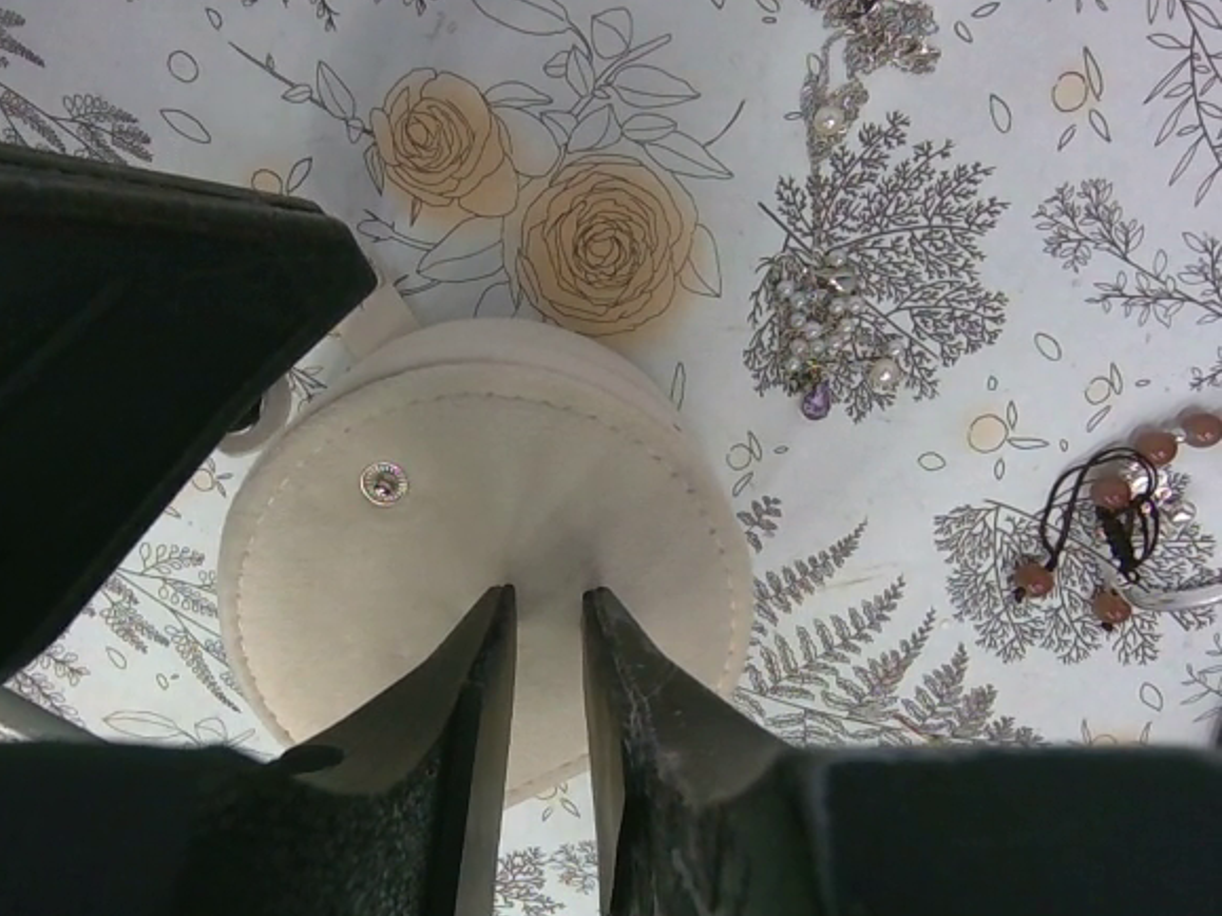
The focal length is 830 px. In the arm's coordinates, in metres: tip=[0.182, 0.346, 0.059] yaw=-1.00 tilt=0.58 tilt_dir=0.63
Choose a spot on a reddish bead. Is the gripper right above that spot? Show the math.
Reddish bead: pixel (1111, 492)
Spot straight below the gripper: (550, 601)
Gap right in the picture ≈ 0.127 m
Gap up in the picture ≈ 0.007 m
Picture right, in the arm's axes = (cos(yaw), sin(yaw)) = (cos(-1.00), sin(-1.00)) = (0.540, -0.841)
Picture up, in the arm's axes = (-sin(yaw), cos(yaw)) = (0.841, 0.540)
Move = gap right × picture right + gap up × picture up = 0.127 × (0.540, -0.841) + 0.007 × (0.841, 0.540) = (0.074, -0.103) m
New position = tip + move = (0.182, 0.346) + (0.074, -0.103) = (0.256, 0.243) m
Distance to move = √(0.074² + (-0.103)²) = 0.127 m
Lined up (within 0.02 m)? 0.127 ≥ 0.02, so no
